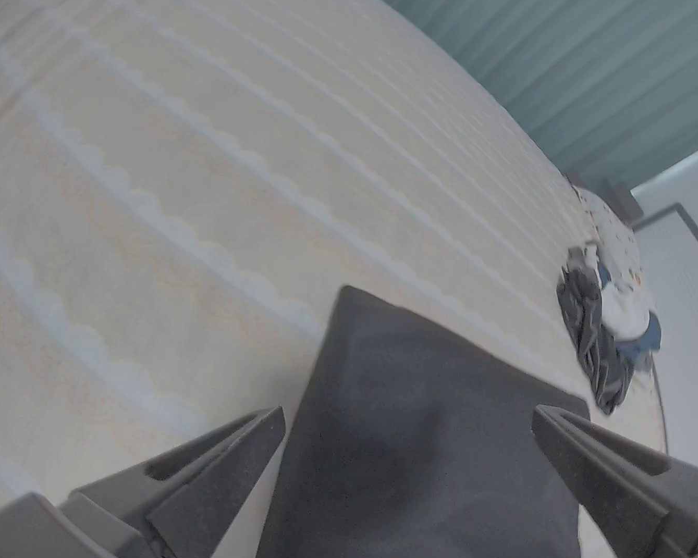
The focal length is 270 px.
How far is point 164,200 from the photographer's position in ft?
0.49

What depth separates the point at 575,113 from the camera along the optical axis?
0.94 metres

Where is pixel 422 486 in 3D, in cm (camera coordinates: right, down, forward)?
(3.8, 12.2, 13.0)

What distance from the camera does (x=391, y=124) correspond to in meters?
0.31

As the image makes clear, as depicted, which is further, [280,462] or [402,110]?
[402,110]

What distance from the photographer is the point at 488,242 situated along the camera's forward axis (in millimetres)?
303

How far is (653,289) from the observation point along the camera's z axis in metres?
0.69

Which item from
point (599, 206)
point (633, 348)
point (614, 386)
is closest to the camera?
point (614, 386)

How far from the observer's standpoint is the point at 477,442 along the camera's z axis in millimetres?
157

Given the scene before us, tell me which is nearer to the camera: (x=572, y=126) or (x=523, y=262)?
(x=523, y=262)

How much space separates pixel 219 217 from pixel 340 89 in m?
0.24

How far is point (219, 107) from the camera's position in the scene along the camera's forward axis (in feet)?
0.64

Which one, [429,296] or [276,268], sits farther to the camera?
[429,296]

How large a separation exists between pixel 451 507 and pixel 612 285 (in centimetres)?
46.6

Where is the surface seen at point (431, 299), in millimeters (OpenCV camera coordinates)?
(68, 17, 216)

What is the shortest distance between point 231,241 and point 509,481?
0.26 m

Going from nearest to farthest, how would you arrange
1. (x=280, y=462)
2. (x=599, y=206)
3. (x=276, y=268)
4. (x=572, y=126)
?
1. (x=280, y=462)
2. (x=276, y=268)
3. (x=599, y=206)
4. (x=572, y=126)

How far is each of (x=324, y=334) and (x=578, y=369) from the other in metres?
0.39

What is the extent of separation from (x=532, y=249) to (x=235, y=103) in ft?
1.45

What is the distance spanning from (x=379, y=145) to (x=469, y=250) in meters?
0.15

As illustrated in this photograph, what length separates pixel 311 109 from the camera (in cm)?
24.7

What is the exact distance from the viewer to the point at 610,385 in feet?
0.92

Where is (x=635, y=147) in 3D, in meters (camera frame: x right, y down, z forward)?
(1.532, -0.760, 0.863)
